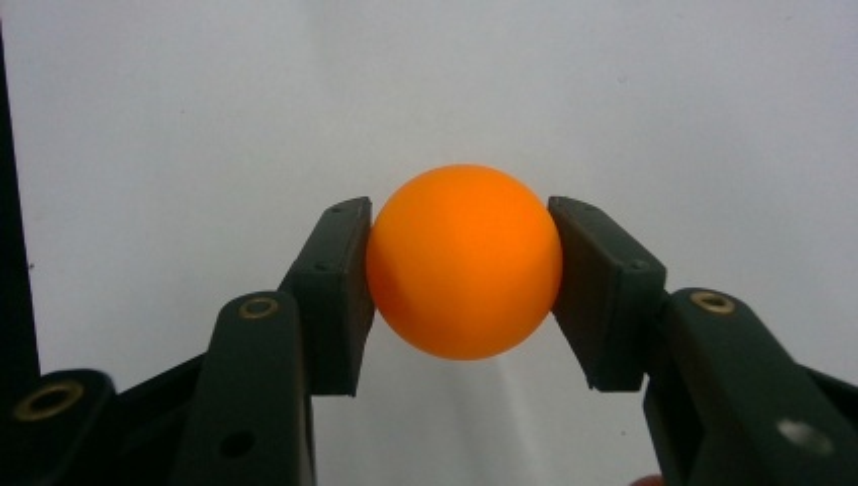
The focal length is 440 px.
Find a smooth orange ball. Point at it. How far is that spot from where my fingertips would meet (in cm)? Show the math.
Where the fingertips would meet: at (463, 268), depth ≈ 11.2 cm
Smooth orange ball: at (462, 248), depth ≈ 8.6 cm
Forward = object depth − fingertip depth = 8.6 − 11.2 = -2.6 cm
Right of the fingertips ≈ -0.2 cm
Down from the fingertips ≈ -0.5 cm
Straight-line distance = √(forward² + right² + down²) = √((-2.6)² + (-0.2)² + (-0.5)²) = 2.7 cm
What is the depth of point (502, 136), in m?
0.178
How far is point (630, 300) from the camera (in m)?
0.076
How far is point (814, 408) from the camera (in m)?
0.052
